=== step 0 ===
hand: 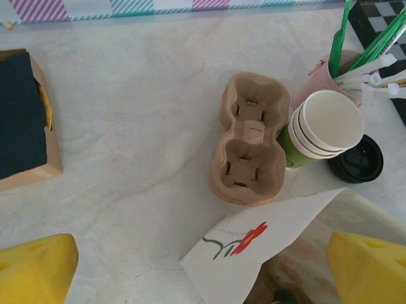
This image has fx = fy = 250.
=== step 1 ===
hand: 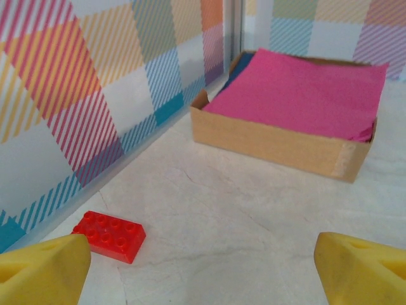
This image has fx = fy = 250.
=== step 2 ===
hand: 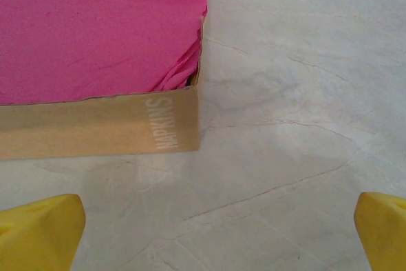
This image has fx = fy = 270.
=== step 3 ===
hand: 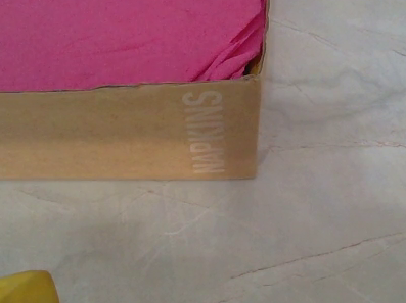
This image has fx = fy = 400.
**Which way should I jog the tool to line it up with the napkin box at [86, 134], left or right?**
left

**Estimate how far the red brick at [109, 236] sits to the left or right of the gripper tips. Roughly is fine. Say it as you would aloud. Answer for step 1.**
eighty-two millimetres to the left

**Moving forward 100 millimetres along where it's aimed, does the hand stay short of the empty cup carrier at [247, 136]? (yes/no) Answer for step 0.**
yes

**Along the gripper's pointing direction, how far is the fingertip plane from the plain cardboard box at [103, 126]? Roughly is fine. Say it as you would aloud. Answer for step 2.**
forty-seven millimetres

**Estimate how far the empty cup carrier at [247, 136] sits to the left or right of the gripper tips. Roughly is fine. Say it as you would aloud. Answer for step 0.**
seventy-three millimetres to the right

